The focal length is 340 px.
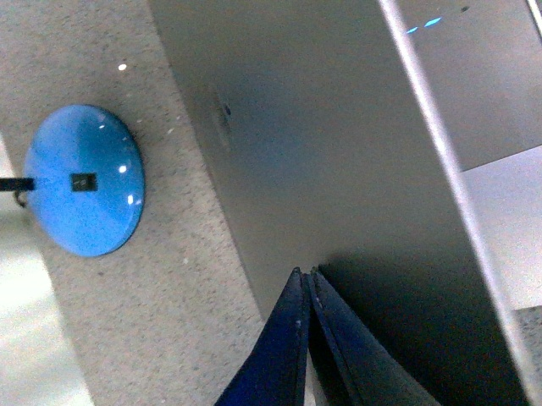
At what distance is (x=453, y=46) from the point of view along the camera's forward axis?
19.3 centimetres

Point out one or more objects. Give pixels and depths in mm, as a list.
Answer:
- lid (102,211): 284 mm

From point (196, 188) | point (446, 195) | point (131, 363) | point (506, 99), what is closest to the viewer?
point (446, 195)

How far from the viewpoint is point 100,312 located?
32.9 cm

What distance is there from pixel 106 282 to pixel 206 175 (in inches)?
6.12

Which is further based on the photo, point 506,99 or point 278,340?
point 506,99

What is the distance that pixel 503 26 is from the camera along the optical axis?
18.2 centimetres

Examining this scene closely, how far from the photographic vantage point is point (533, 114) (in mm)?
181

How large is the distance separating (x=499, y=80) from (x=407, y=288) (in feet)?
0.564

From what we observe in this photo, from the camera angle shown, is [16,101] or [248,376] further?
[16,101]

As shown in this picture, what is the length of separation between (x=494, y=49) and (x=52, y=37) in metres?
0.360

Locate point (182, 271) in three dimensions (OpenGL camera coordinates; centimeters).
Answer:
(-7.4, -5.3, -28.4)

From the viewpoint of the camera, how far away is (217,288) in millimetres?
272

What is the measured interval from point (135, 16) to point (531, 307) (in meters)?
0.346

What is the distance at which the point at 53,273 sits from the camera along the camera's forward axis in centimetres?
35.0

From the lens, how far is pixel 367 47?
0.065 meters

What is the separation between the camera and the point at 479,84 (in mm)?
190

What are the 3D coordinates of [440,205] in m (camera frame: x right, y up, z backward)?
(0.031, 0.000, -0.061)
